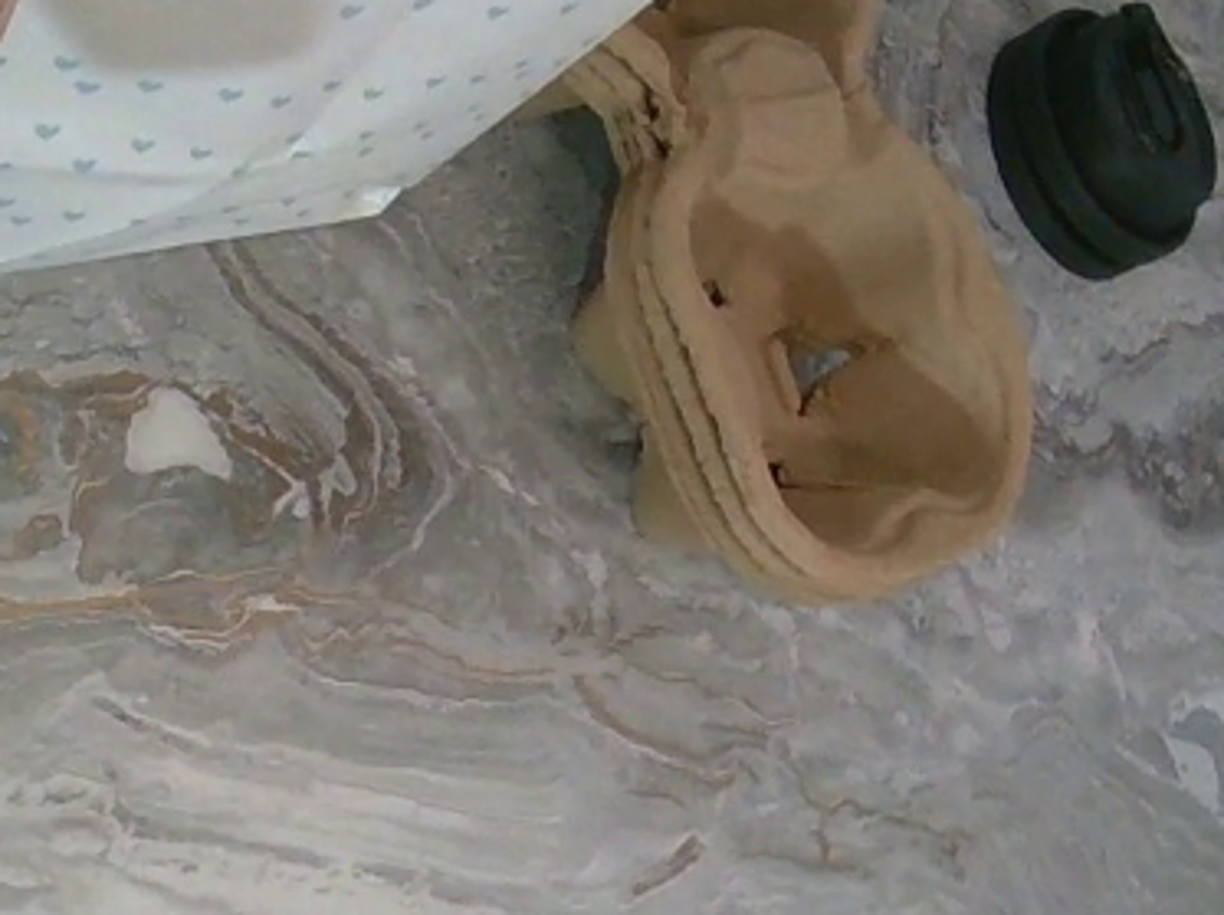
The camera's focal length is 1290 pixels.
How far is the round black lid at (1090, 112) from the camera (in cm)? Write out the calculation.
Actual span ≈ 8.7 cm
Opposite edges: (1051, 14), (1150, 261)
Span in pixels = sqrt((1150 - 1051)^2 + (261 - 14)^2) = 266 px
Depth = focal length * actual span / span in pixels = 1290 * 8.7 / 266 = 42.2 cm
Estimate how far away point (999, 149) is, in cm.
42.1
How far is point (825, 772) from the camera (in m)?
0.333
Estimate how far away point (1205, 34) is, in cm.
52.2
